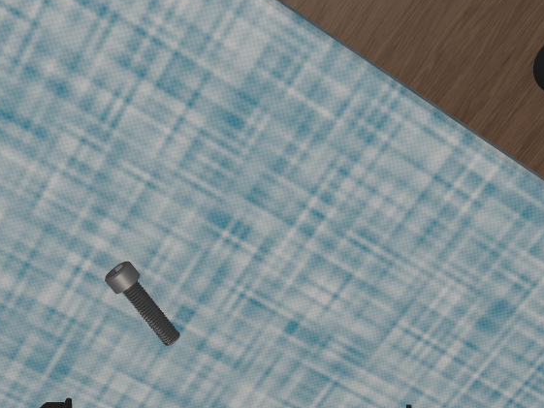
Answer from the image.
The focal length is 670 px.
(1) How far away does the bolt at pixel (x=142, y=300) sit from the point where this was shot? I need it in centimetres.
Solution: 20.8 centimetres
(2) How far does the camera sit from the point at (x=110, y=55)? I need it in centimetres.
Solution: 18.9 centimetres
(3) How far back from the lens is the point at (x=418, y=50)? I need it in centimetres.
Solution: 100.6 centimetres
(4) What distance is the point at (x=257, y=70) from the camera at? I need it in centimetres.
Solution: 19.1 centimetres
